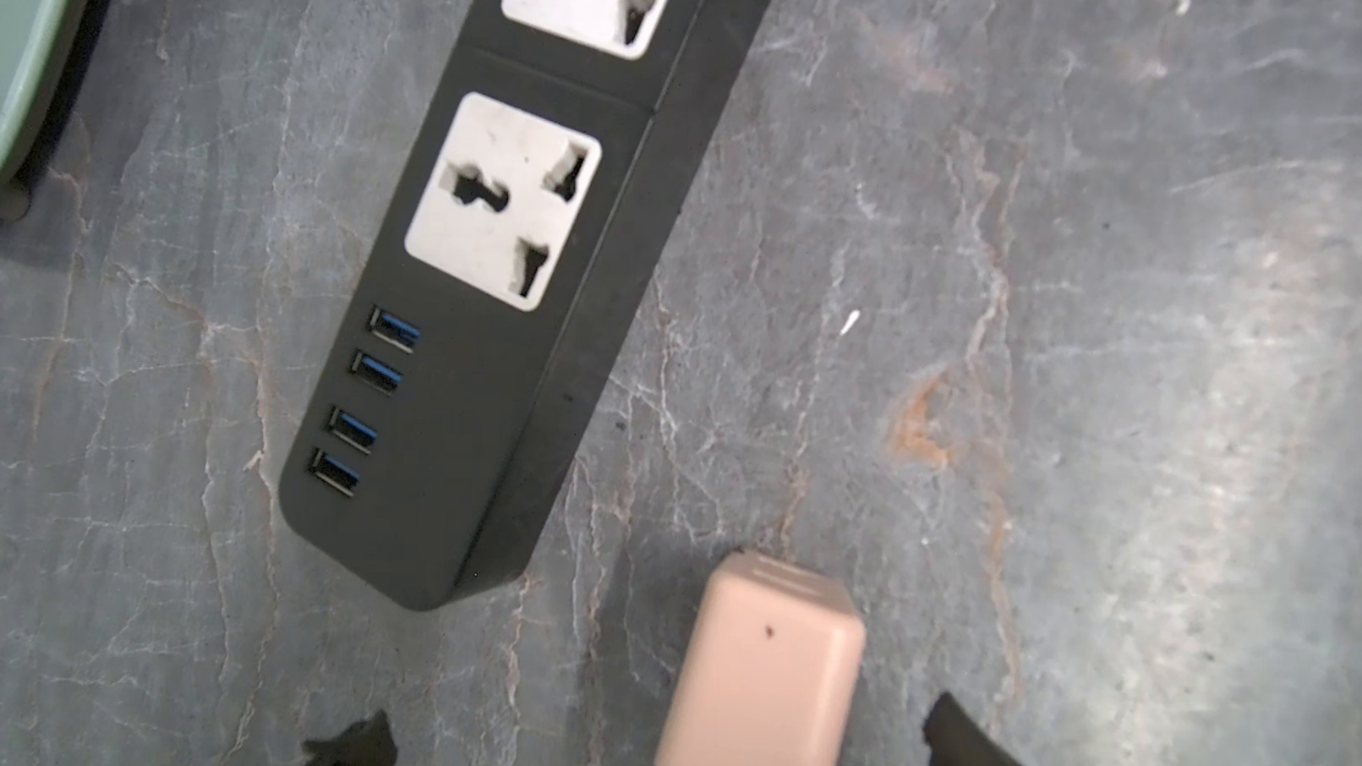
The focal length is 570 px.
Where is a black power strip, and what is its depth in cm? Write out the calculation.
Pixel: (579, 101)
Opposite edges: (401, 179), (647, 284)
Size in the image = sqrt((647 - 401)**2 + (284 - 179)**2) = 267 px
Actual size ~ 5.6 cm
Distance from the camera = focal length * actual size / size in the image = 570 * 5.6 / 267 = 12.0 cm
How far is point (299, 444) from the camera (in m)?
0.123
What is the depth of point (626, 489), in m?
0.136
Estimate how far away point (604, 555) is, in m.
0.136
